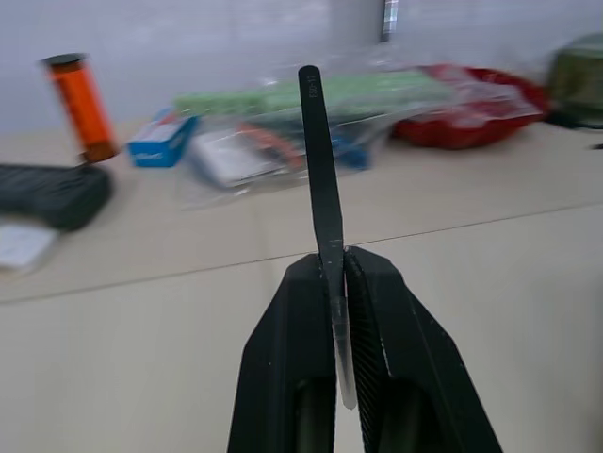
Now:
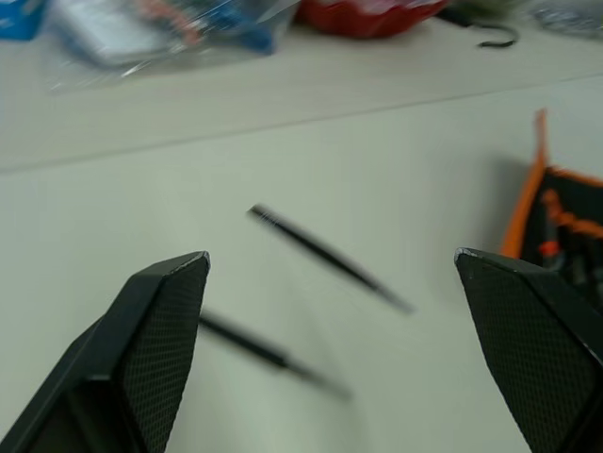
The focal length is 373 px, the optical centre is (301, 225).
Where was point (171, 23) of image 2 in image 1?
[278, 151]
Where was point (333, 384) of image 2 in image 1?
out of view
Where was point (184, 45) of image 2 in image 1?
[288, 168]
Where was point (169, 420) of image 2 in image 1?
on the gripper
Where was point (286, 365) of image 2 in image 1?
out of view
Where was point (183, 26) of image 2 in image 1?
[288, 153]
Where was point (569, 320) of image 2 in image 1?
on the gripper
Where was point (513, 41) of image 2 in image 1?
out of view
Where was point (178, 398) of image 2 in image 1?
on the gripper
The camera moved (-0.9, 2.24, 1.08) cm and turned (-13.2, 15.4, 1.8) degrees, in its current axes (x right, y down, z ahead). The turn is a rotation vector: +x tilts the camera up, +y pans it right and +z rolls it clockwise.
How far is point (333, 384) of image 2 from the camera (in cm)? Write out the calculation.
Same point in image 1: out of view, so can't triangulate
Depth by eye ≈ 18.7 cm
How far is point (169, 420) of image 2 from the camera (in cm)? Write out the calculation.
Same point in image 1: it moves with the camera, so can't triangulate
Depth by eye ≈ 7.3 cm
